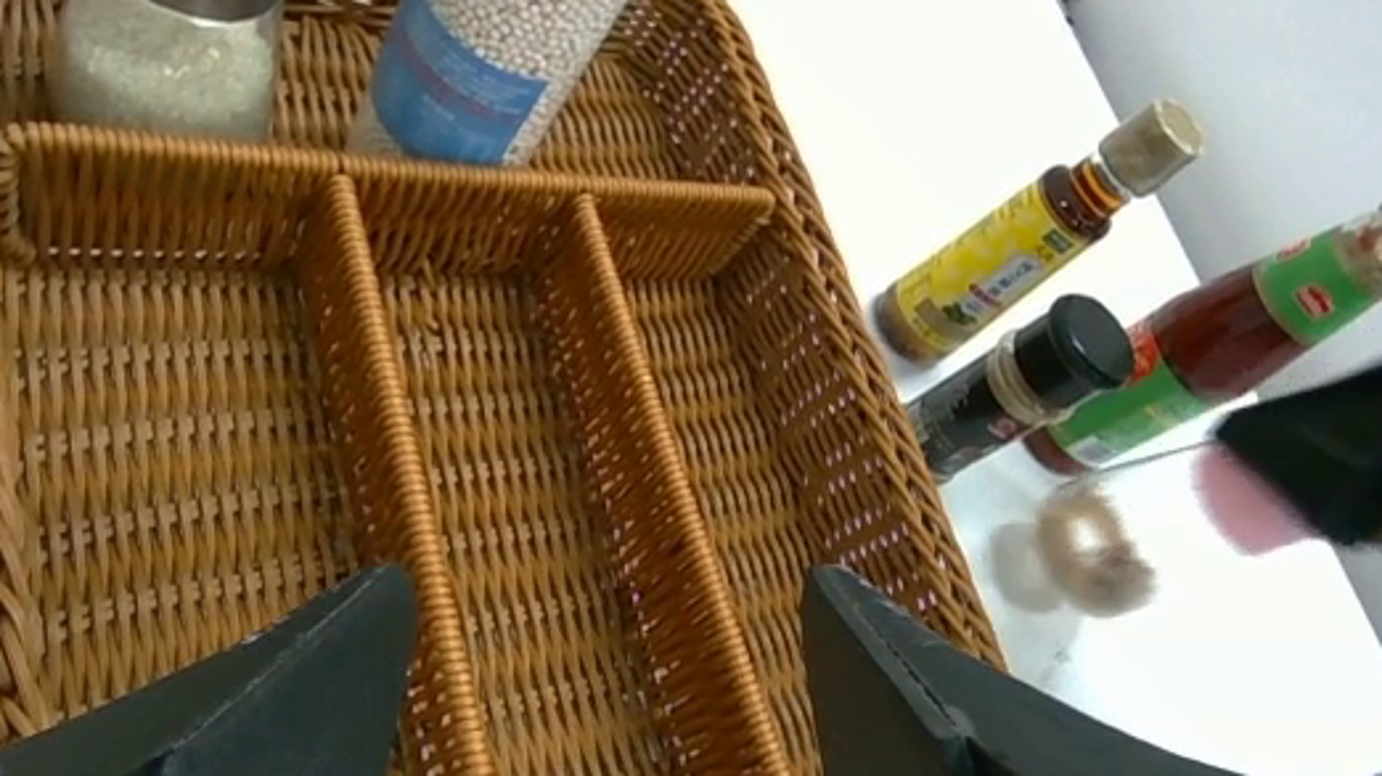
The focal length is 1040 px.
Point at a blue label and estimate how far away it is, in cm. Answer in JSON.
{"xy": [446, 101], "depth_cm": 30.9}
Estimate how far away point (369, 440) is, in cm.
28.8
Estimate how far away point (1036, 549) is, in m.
0.479
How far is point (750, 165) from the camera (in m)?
0.411
